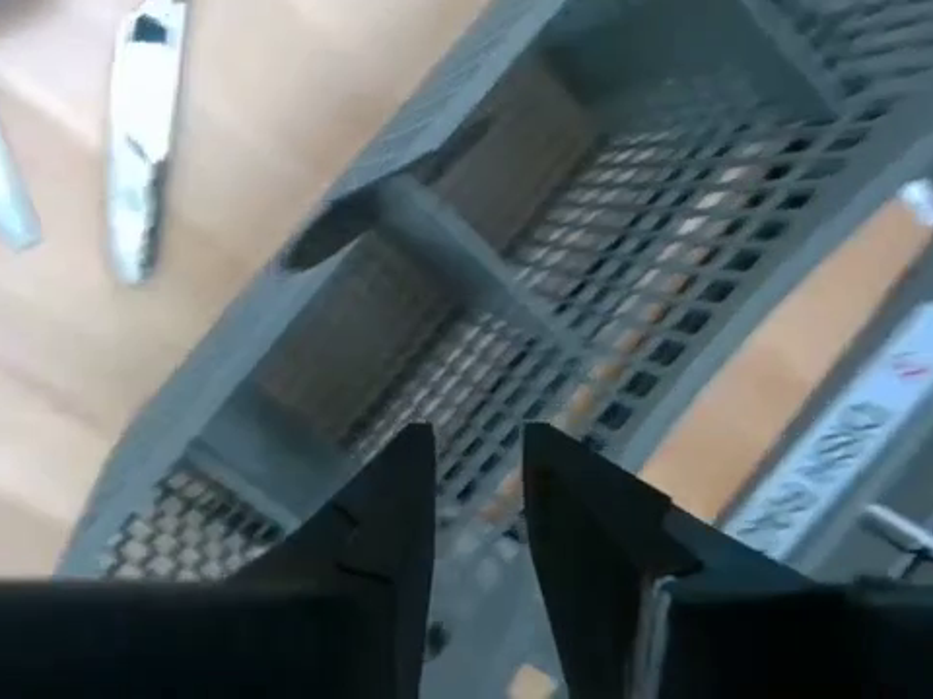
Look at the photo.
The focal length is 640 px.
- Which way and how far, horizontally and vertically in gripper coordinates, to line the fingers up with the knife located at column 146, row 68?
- 11.9 centimetres to the left / 7.0 centimetres up
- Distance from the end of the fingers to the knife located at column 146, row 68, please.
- 22.0 centimetres
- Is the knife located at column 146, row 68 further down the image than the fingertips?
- no
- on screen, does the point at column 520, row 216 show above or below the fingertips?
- above
